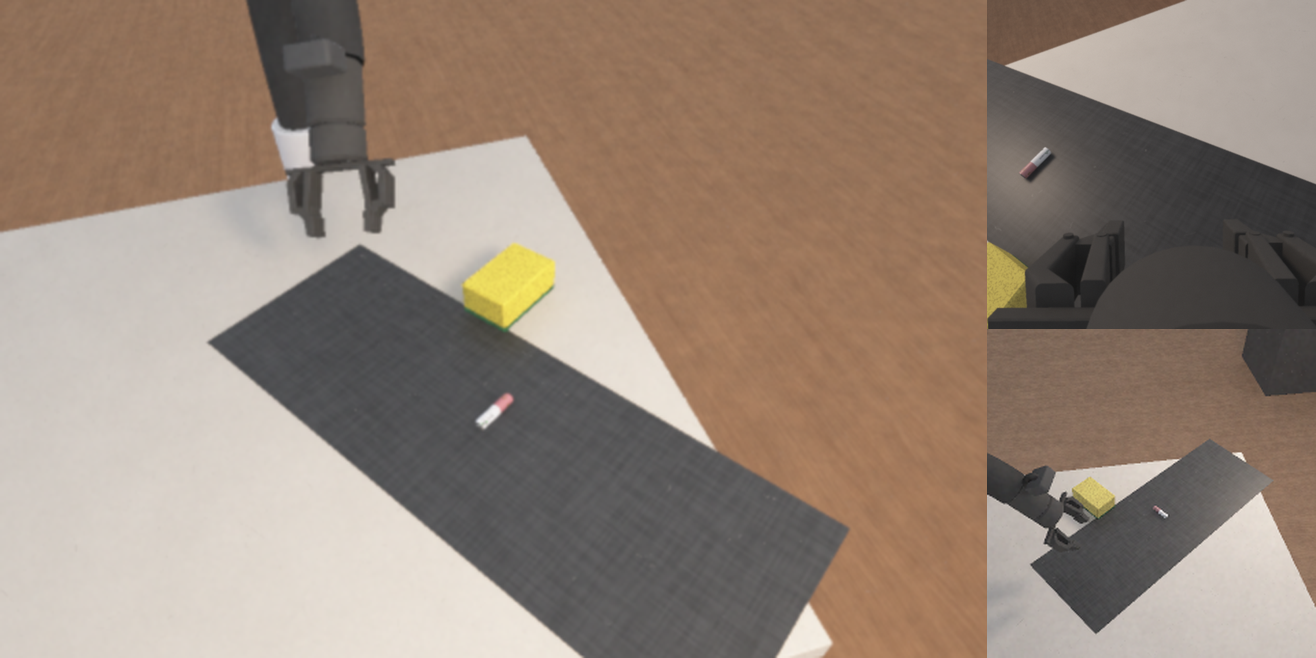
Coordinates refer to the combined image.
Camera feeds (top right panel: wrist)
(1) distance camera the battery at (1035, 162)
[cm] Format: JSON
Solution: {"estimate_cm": 32.6}
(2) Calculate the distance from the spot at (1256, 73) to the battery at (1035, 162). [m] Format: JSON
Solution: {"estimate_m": 0.317}
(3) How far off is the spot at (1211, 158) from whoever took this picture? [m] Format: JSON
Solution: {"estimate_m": 0.302}
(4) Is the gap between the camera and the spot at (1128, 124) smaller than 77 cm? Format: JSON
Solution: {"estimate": true}
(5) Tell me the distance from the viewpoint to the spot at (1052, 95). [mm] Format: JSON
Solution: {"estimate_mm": 415}
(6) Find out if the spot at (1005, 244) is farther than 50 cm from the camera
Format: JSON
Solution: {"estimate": false}
